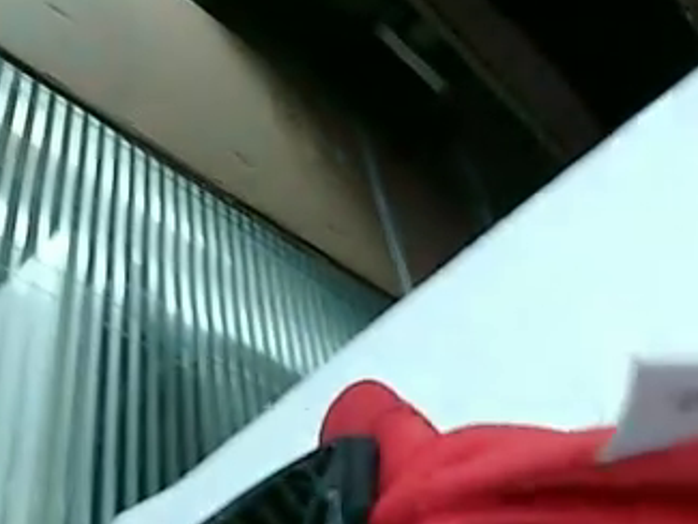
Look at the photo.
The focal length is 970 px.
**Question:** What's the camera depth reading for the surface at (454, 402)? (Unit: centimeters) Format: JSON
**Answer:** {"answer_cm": 57.1}

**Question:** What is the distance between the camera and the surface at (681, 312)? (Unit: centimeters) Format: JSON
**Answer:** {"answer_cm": 48.5}

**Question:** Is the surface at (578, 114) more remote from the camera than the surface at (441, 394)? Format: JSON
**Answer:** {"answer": true}

